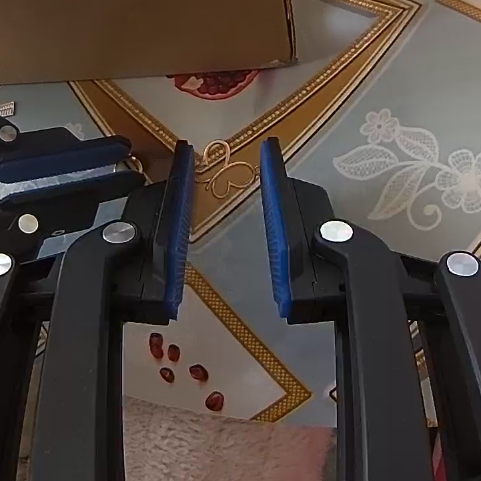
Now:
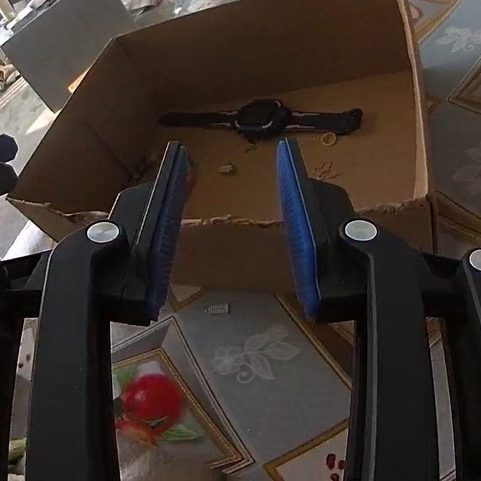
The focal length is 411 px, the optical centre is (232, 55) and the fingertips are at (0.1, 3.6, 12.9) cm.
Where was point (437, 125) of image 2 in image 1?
out of view
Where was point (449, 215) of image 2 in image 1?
out of view
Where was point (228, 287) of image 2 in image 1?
[19, 82]
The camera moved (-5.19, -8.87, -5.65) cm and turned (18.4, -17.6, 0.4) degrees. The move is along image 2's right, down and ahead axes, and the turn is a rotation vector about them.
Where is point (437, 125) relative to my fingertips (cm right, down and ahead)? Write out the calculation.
In image 1: out of view, so can't triangulate
Depth ≈ 29.5 cm
Right of the camera ≈ 16.3 cm
Down from the camera ≈ 5.6 cm
Offset = (right, down, depth) - fingertips = (16.3, 5.6, 29.5) - (0.1, 3.6, 12.9) = (16.2, 2.0, 16.6) cm
Between the fingers? no
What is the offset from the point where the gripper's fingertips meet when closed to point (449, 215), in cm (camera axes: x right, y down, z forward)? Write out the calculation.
In image 1: out of view, so can't triangulate
Depth ≈ 22.9 cm
Right of the camera ≈ 14.3 cm
Down from the camera ≈ 10.5 cm
Offset = (right, down, depth) - fingertips = (14.3, 10.5, 22.9) - (0.1, 3.6, 12.9) = (14.2, 6.9, 10.0) cm
Between the fingers? no
